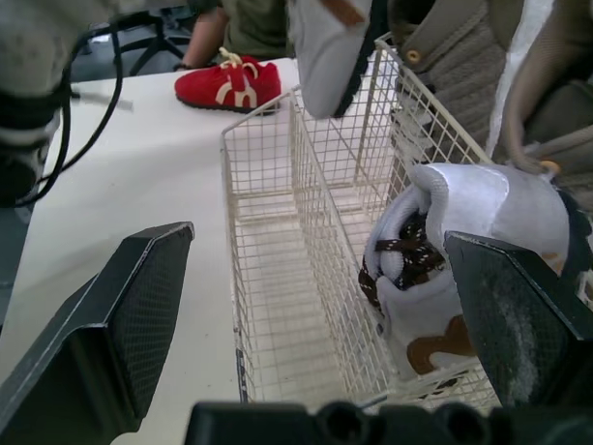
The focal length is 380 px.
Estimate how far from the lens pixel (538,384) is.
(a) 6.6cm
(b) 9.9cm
(a)
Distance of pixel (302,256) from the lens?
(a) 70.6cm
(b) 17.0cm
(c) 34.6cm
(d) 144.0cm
(c)
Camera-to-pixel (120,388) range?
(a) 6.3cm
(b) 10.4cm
(a)
